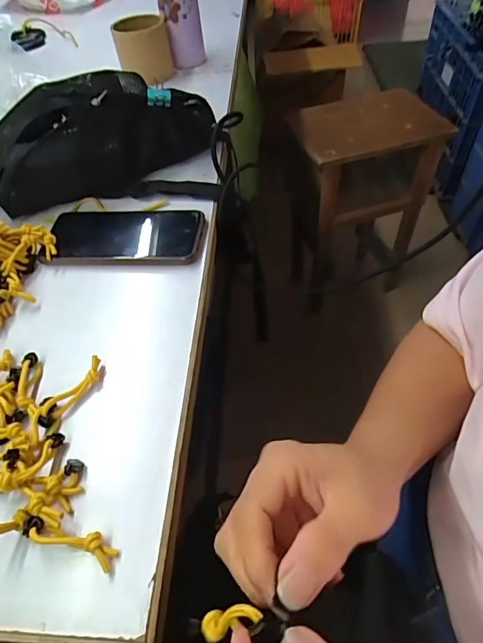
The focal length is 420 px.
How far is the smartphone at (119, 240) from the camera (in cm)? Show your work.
Opposite edges: (50, 231), (204, 229)
Actual span parallel to the image plane ≈ 15.9 cm
Apparent span = √((204 - 50)² + (231 - 229)²) = 154 px
Depth = focal length × actual span / apparent span = 420 × 15.9 / 154 = 43.4 cm
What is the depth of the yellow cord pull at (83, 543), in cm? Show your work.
Opposite edges: (26, 519), (116, 559)
Actual span parallel to the image plane ≈ 6.0 cm
Apparent span = √((116 - 26)² + (559 - 519)²) = 98 px
Depth = focal length × actual span / apparent span = 420 × 6.0 / 98 = 25.7 cm
